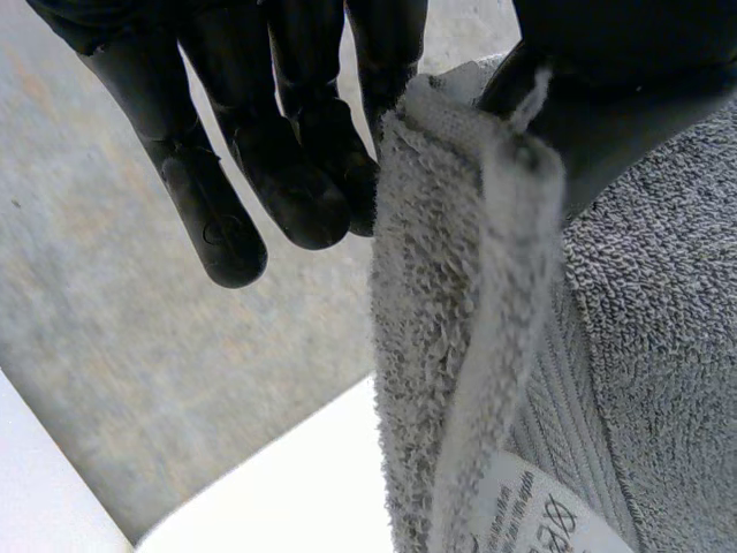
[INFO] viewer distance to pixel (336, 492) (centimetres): 47.2
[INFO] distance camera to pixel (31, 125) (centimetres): 59.2
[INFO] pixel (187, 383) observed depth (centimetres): 65.4
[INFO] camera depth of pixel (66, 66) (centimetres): 60.3
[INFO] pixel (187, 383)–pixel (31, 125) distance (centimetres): 40.3
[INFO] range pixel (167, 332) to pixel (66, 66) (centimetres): 38.5
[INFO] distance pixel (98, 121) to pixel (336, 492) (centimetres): 57.5
